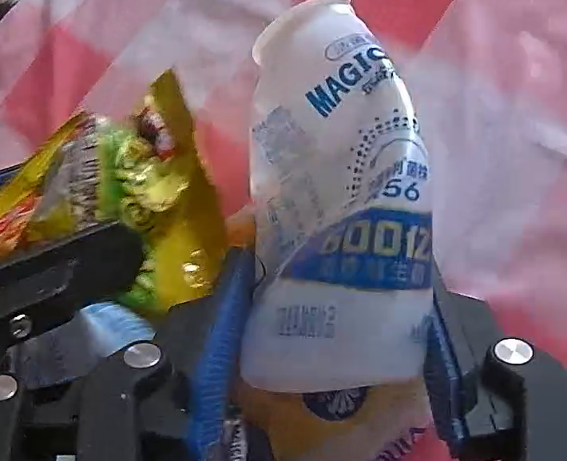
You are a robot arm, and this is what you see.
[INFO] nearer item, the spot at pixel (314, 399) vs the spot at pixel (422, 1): the spot at pixel (314, 399)
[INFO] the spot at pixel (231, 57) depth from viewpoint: 6.8 inches
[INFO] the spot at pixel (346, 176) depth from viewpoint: 3.9 inches
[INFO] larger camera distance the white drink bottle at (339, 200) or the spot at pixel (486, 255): the spot at pixel (486, 255)
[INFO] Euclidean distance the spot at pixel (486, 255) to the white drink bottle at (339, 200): 2.1 inches
